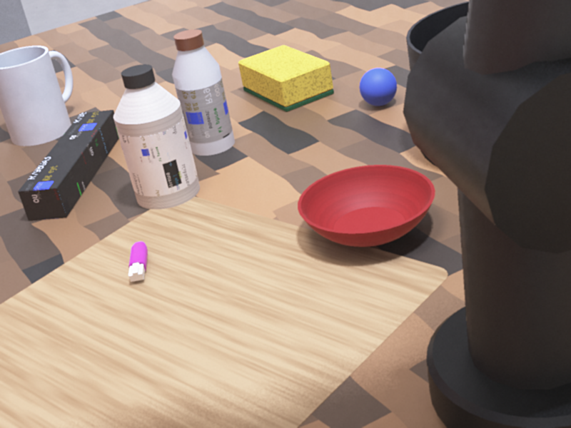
Q1. Need the closer of the box at (x=69, y=166) and point (x=292, y=349) to the camera.
A1. point (x=292, y=349)

Q2. Need the closer of the bottle at (x=155, y=142) and the sponge at (x=286, y=78) to the camera.
A2. bottle

Q3. Need the closer of point (x=345, y=196) and point (x=325, y=90) to the camera.
A3. point (x=345, y=196)

Q4. Need the closer of the plug at (x=138, y=261) and point (x=28, y=58) to the camera.
A4. plug at (x=138, y=261)

Q5. Need the closer of point (x=56, y=338) and point (x=291, y=202) to the camera.
A5. point (x=56, y=338)

Q6. From the camera, how far is point (x=350, y=205) (cm)?
A6. 77.1

